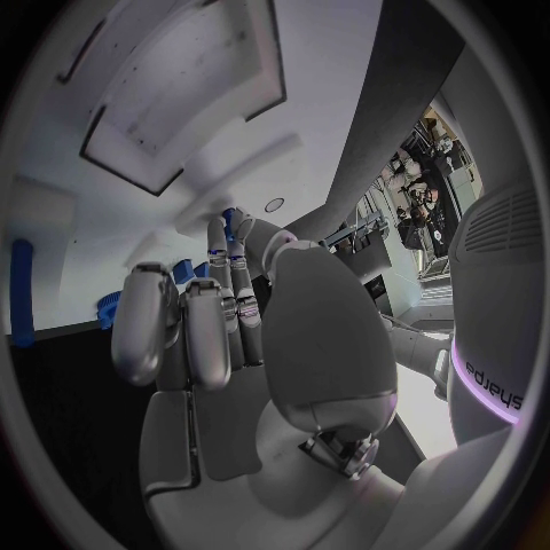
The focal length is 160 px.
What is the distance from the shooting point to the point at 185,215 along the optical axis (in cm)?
10.8

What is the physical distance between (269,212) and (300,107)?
0.10 meters

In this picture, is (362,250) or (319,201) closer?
(319,201)

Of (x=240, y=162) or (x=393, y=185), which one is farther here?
(x=393, y=185)

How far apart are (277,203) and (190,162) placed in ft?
0.34

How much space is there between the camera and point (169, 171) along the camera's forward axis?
0.05 meters

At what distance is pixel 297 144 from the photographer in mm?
96

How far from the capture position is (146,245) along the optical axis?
0.356 ft

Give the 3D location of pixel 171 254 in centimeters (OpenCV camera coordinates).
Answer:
(-10.2, -1.6, 14.0)

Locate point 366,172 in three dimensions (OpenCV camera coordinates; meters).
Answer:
(0.157, -0.133, 0.203)

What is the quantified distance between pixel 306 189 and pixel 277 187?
0.06 meters

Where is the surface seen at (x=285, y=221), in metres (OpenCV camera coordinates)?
(0.024, -0.065, 0.234)

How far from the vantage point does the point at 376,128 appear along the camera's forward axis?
0.368 ft

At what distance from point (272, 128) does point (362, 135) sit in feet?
0.37

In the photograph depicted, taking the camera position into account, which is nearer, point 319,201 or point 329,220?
point 319,201

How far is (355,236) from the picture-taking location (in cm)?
132.6

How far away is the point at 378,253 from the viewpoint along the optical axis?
127.4 centimetres

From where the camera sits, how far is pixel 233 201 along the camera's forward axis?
118mm

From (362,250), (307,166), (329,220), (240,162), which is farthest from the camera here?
(362,250)

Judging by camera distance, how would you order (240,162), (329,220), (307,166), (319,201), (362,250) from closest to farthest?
(240,162), (307,166), (319,201), (329,220), (362,250)

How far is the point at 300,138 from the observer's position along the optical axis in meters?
0.10

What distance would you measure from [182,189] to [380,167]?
29.6 cm

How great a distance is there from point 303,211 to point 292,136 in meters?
0.14
